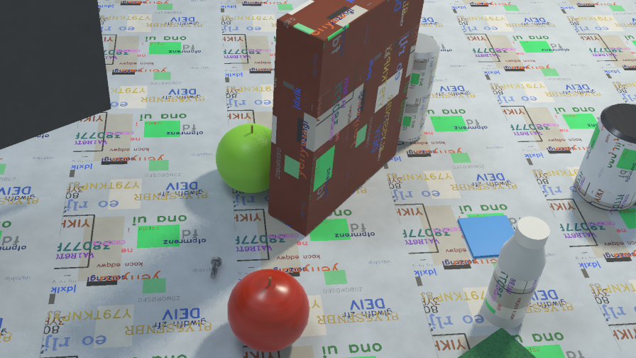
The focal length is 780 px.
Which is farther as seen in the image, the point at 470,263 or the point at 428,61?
the point at 428,61

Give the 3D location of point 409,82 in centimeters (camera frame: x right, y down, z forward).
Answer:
(10.9, -11.6, 93.2)

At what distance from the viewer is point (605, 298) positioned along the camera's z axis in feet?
2.707

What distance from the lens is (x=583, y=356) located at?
766 mm

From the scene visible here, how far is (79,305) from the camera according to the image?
2.517 feet

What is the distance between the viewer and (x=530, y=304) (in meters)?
0.812

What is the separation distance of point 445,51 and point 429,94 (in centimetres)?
23.5

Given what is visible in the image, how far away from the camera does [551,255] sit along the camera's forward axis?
867 millimetres

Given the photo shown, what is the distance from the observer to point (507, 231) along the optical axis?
885 mm

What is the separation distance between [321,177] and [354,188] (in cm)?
10.2

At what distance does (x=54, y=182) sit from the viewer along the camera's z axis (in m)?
0.893

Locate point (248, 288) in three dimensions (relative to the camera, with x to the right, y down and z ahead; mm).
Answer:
(-63, 100, 711)

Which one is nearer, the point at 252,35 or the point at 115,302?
the point at 115,302

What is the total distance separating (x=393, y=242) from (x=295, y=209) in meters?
0.116

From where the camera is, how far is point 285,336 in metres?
0.706

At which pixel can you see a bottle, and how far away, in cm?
(517, 274), 73.3 cm

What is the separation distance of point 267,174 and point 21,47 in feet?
0.935

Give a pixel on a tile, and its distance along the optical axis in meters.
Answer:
(486, 234), 0.879 meters

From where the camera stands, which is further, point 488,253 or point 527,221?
point 488,253

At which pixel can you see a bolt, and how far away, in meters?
(215, 265), 0.808 meters

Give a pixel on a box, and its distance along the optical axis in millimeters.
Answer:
(336, 101), 770 millimeters
